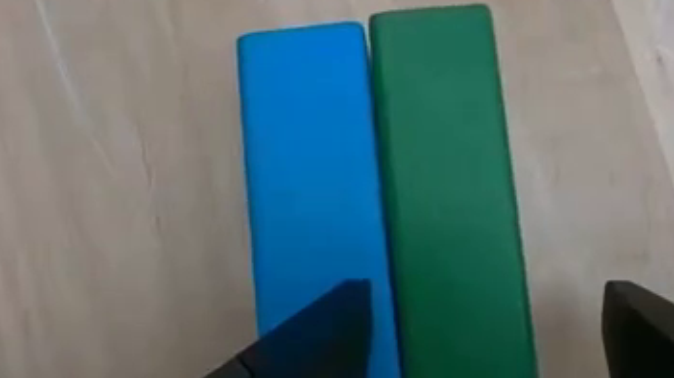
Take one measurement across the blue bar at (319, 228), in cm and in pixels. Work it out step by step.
True span ~ 2.2 cm
Edge pixels: (253, 236), (383, 222)
Apparent span = sqrt((383 - 253)**2 + (236 - 222)**2) = 131 px
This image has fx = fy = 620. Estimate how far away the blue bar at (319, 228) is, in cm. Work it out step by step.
Depth = focal length * true span / apparent span = 620 * 2.2 / 131 = 10.4 cm
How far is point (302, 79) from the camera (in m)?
0.108
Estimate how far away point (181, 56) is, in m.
0.126
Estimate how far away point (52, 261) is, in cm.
11.9
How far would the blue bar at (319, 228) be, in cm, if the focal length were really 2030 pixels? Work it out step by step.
Depth = focal length * true span / apparent span = 2030 * 2.2 / 131 = 34.1 cm
